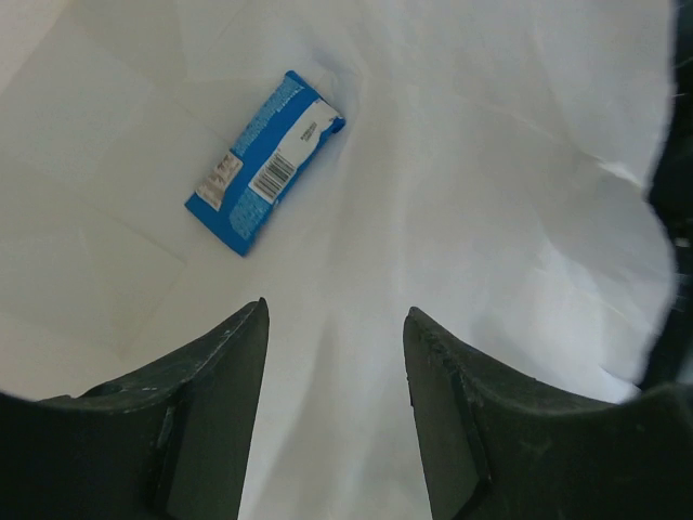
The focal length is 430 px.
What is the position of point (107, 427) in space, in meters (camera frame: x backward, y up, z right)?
(-0.050, -0.019, -0.027)

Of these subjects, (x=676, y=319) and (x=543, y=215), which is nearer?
(x=676, y=319)

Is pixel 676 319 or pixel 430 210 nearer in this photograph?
pixel 676 319

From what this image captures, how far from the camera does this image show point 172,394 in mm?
72

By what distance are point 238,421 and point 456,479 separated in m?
0.057

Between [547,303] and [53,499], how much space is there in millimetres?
222

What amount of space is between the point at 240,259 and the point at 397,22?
210mm

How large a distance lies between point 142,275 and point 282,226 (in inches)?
4.60

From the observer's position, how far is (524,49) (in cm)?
26.7

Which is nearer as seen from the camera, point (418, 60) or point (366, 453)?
point (366, 453)

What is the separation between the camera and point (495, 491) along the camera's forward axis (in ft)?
0.211

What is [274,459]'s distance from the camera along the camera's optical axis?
24.9 cm

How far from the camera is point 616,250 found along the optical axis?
0.701 feet

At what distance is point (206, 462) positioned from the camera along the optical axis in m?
0.085

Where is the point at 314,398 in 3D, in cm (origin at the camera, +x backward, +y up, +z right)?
(-25.1, -8.0, -1.4)

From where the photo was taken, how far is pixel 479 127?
0.263m

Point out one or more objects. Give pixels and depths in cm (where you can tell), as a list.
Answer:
- white bag wall [487,217]: 24.4 cm
- blue snack packet [265,163]

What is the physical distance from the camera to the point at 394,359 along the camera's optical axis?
0.240 m
